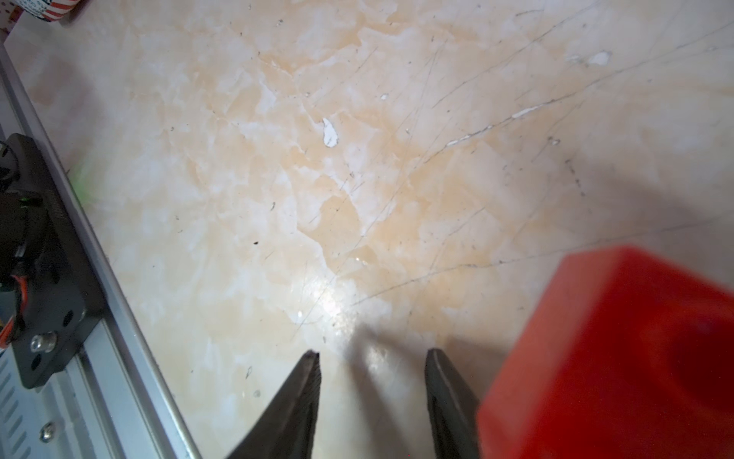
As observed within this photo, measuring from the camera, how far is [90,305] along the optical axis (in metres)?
0.159

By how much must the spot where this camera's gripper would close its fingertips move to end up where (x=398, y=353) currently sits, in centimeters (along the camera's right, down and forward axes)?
(1.1, 0.0, 1.3)

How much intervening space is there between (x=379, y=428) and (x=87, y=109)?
311 millimetres

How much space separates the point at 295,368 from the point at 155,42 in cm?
25.3

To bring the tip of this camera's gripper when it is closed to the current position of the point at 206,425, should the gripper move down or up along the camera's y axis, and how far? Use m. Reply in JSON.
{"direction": "down", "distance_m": 0.044}

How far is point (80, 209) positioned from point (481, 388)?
285 mm

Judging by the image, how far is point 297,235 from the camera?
0.435 ft

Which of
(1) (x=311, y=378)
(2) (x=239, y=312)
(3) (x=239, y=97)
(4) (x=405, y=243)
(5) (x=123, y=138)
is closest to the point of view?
(1) (x=311, y=378)

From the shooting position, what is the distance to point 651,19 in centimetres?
10.1

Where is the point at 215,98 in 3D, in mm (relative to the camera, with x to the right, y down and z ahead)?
(-101, -78, 168)

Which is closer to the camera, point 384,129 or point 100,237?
point 384,129

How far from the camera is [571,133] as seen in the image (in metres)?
0.103

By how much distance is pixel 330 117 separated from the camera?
0.138 m

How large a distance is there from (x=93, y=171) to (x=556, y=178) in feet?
0.988

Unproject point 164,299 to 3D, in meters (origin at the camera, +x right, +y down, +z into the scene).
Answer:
(-0.122, 0.041, 0.153)

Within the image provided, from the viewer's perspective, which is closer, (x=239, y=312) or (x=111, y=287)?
(x=239, y=312)

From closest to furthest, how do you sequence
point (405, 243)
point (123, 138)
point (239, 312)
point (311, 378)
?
point (311, 378) → point (405, 243) → point (239, 312) → point (123, 138)

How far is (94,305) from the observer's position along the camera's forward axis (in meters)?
0.161

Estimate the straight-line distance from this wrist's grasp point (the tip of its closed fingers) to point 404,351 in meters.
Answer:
0.019

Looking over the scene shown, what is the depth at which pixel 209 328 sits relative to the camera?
0.140 m

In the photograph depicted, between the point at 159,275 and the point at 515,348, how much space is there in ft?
0.636

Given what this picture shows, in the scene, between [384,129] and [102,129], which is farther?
[102,129]

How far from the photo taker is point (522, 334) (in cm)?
9.6

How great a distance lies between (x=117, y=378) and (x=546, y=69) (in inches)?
10.80

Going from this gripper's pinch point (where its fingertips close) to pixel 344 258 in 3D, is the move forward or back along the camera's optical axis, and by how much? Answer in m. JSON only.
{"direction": "forward", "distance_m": 0.027}

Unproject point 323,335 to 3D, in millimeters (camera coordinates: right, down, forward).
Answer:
(-22, 48, 120)

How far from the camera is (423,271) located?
11.1cm
